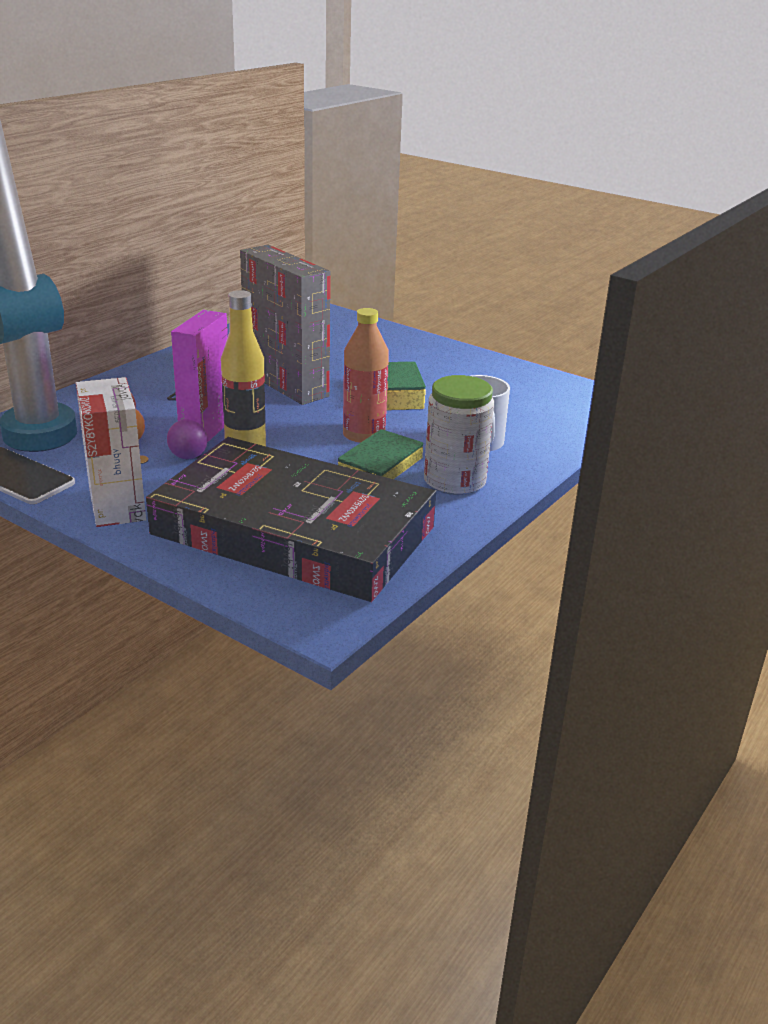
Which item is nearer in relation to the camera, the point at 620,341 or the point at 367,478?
the point at 620,341

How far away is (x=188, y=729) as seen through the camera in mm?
1933

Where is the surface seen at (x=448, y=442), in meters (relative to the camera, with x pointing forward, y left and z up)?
(1.358, -0.086, 0.092)

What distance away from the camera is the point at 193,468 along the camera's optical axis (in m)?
1.325

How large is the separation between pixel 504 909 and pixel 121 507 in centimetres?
88.0

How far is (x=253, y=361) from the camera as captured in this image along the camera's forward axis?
4.634ft

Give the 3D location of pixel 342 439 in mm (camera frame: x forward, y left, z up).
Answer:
(1533, 62, 109)

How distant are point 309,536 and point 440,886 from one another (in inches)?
29.60

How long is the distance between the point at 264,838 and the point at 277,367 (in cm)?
78.5

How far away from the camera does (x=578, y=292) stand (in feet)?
13.706

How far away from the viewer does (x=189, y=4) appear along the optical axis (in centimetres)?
572.8

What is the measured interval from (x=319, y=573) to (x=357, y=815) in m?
0.730

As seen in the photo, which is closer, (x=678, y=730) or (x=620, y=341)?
(x=620, y=341)

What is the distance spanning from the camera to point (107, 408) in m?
1.231

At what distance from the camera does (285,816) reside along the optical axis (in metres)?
1.760

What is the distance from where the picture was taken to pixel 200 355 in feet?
4.697

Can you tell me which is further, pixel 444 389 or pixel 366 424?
pixel 366 424
